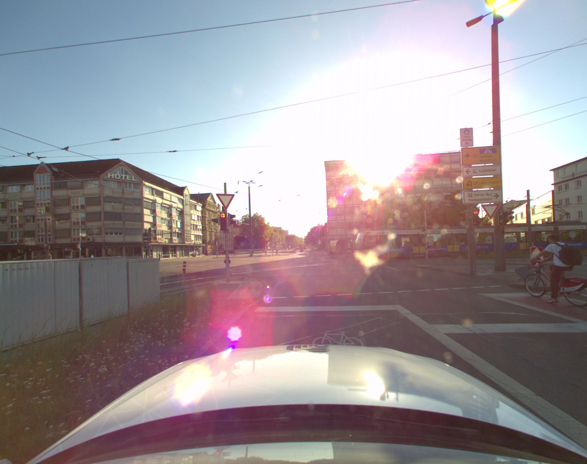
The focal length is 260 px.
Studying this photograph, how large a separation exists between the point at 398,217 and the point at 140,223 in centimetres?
5270

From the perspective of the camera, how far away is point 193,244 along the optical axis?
76.4 metres

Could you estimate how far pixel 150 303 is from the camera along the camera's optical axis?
18.0 ft

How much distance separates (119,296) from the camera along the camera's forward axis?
4911 mm

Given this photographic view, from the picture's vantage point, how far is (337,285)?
10.2 m

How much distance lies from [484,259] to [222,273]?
68.4 feet

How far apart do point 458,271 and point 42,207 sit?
69590mm

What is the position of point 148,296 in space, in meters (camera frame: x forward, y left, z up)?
(5.54, 2.99, -1.32)

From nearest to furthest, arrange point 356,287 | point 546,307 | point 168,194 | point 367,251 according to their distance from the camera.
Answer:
point 546,307 → point 356,287 → point 367,251 → point 168,194

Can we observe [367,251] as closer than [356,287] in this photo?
No

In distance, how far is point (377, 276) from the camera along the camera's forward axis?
12758mm

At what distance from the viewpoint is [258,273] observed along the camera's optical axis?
52.9 feet

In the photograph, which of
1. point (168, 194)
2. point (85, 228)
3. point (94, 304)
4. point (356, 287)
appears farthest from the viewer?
point (168, 194)

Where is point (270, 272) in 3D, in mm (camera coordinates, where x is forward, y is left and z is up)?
(16136, 1325, -2492)

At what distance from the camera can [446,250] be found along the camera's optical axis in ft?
88.7

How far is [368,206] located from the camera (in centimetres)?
4877

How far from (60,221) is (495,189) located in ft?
229

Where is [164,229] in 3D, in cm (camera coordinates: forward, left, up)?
(6392, 3038, 58)

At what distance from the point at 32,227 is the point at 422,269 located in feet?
231

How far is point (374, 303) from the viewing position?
6723 mm

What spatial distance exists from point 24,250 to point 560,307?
249ft

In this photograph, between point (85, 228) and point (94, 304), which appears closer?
point (94, 304)
